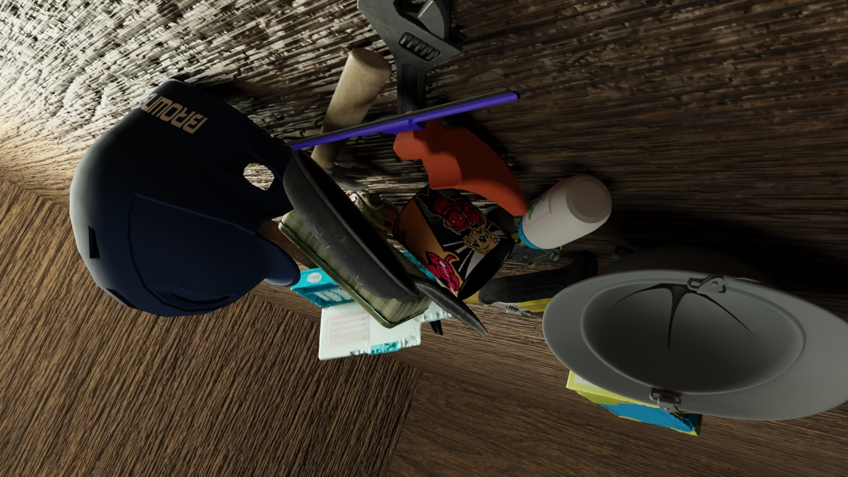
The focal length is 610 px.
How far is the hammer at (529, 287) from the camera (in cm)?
82.1
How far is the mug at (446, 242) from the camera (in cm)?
64.5
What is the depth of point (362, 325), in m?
0.83
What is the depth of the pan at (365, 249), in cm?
65.4
